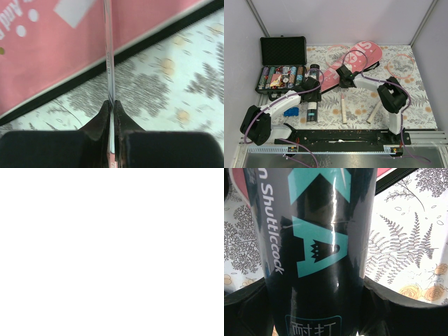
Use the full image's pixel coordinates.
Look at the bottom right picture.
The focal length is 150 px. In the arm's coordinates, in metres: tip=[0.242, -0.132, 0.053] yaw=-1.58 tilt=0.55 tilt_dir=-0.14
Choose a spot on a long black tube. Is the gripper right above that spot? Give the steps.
Long black tube: at (314, 238)
Going straight down, the gripper lands at: (317, 272)
Gap right in the picture: about -0.006 m
Gap up in the picture: about 0.052 m
Picture right, in the arm's axes = (cos(yaw), sin(yaw)) = (cos(-1.58), sin(-1.58)) = (-0.009, -1.000)
Picture up, in the arm's axes = (-sin(yaw), cos(yaw)) = (1.000, -0.009)
Move = gap right * picture right + gap up * picture up = -0.006 * (-0.009, -1.000) + 0.052 * (1.000, -0.009) = (0.052, 0.006) m
Goal = tip + move = (0.242, -0.132) + (0.052, 0.006) = (0.294, -0.126) m
Length of the move = sqrt(0.052^2 + 0.006^2) = 0.052 m
Lined up (within 0.02 m)? 0.052 >= 0.02, so no
